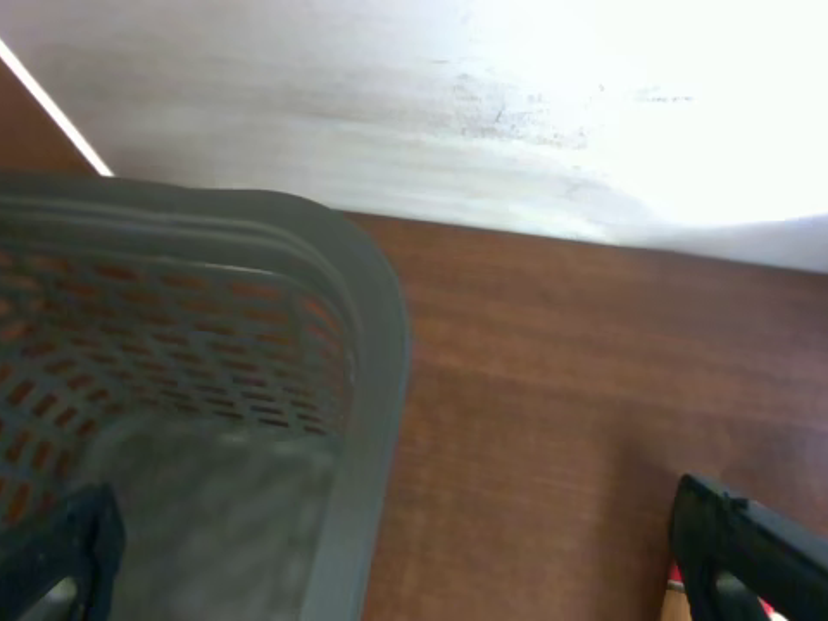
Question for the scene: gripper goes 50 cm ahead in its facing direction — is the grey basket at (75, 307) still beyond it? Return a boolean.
False
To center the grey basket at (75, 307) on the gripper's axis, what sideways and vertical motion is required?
Left 18.1 cm, down 6.3 cm.
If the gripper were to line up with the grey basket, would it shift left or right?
Left.
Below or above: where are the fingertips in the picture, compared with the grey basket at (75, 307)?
Below.
